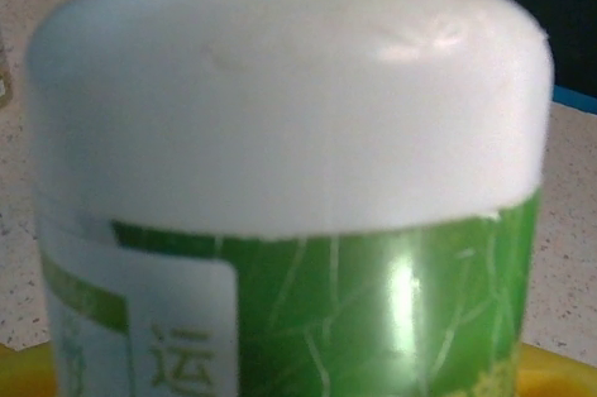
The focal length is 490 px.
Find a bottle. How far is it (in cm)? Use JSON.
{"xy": [294, 116], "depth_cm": 4.1}
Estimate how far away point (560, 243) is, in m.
0.35
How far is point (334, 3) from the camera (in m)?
0.04
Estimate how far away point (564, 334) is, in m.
0.29
